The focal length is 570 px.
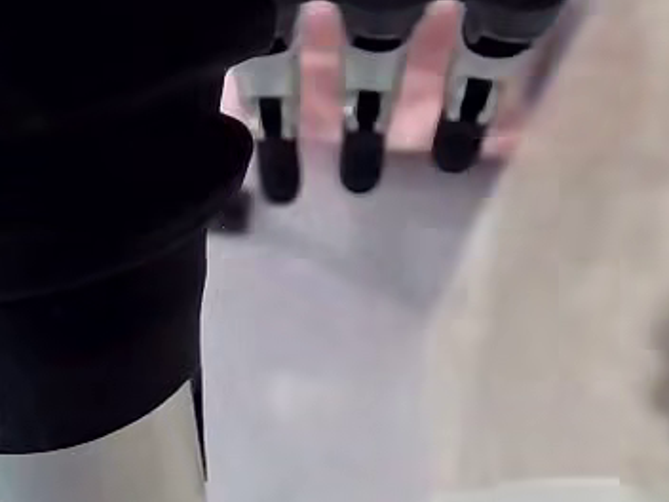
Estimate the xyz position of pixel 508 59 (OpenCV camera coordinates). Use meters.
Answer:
(0.030, -0.033, 0.098)

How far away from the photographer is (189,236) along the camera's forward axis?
6.1 centimetres

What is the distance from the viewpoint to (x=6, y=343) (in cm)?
6.2

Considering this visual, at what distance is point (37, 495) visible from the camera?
68mm

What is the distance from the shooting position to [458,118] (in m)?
0.156

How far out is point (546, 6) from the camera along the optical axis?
0.067 meters

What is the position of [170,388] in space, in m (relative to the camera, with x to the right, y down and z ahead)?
(-0.020, 0.017, 0.071)

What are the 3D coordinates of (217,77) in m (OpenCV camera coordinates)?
(-0.010, -0.015, 0.051)

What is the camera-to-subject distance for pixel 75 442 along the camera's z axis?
0.066 metres

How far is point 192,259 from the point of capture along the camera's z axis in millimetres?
68

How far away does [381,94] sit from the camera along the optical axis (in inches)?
5.71

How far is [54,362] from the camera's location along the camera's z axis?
0.063m
